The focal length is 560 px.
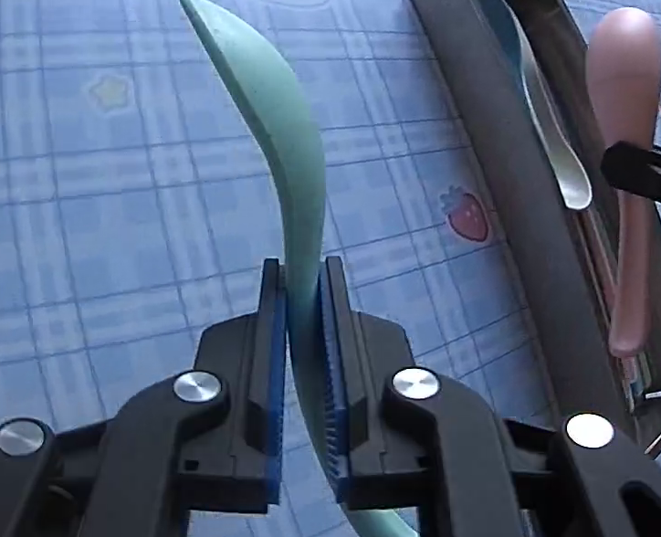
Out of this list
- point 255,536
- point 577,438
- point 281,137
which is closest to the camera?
point 577,438

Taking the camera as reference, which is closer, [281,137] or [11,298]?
[281,137]

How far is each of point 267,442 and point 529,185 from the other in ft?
0.67

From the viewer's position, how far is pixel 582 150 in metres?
0.30

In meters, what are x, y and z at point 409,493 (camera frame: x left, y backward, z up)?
(-0.011, -0.076, -0.033)

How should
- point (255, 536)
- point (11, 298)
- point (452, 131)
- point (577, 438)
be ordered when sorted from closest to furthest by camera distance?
point (577, 438)
point (11, 298)
point (255, 536)
point (452, 131)

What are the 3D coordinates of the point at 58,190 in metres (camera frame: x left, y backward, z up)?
(0.090, -0.171, 0.023)

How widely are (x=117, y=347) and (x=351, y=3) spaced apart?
197 mm

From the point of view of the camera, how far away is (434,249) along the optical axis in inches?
9.62

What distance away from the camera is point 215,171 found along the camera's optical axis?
20.1 cm

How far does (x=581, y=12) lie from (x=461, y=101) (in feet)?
0.68

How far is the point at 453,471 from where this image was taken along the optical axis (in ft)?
0.23

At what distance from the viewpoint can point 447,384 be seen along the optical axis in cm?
8.6

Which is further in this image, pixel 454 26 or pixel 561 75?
pixel 561 75

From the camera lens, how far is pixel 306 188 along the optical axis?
0.11 metres

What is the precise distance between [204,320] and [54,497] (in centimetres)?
12.1

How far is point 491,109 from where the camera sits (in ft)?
0.83

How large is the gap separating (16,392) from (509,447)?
0.14 m

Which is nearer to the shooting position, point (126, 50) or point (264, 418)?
point (264, 418)

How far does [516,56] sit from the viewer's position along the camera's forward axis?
27.8 centimetres

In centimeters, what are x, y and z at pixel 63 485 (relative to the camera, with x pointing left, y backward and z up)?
(3.6, -7.0, -3.3)

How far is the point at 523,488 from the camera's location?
0.08 metres

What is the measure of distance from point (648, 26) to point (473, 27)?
0.287 feet
